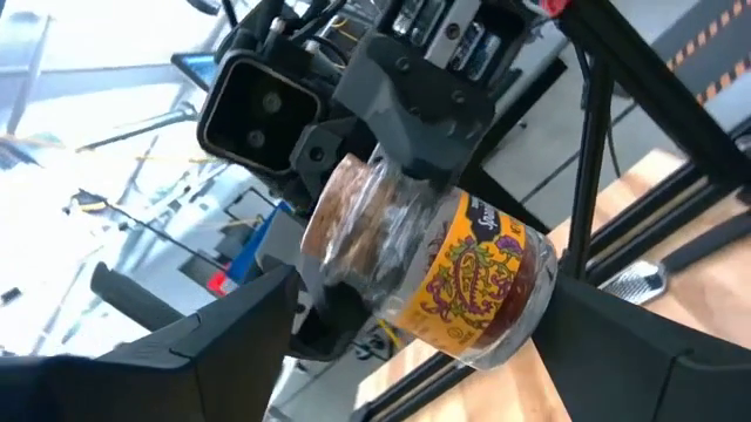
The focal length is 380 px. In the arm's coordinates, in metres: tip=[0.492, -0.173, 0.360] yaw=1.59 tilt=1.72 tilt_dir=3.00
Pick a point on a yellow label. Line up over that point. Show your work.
Yellow label: at (464, 287)
Spot straight below the gripper: (413, 280)
Gap right in the picture: about 0.010 m
Gap up in the picture: about -0.021 m
Picture right, in the arm's axes = (cos(yaw), sin(yaw)) = (cos(1.59), sin(1.59)) = (-0.019, 1.000)
Picture up, in the arm's axes = (-sin(yaw), cos(yaw)) = (-1.000, -0.019)
Move = gap right * picture right + gap up * picture up = 0.010 * (-0.019, 1.000) + (-0.021) * (-1.000, -0.019) = (0.021, 0.010) m
New position = tip + move = (0.492, -0.173) + (0.021, 0.010) = (0.513, -0.163) m
Distance to move = sqrt(0.021^2 + 0.010^2) = 0.023 m
Lined up to begin with (within 0.02 m)? 0.023 >= 0.02, so no
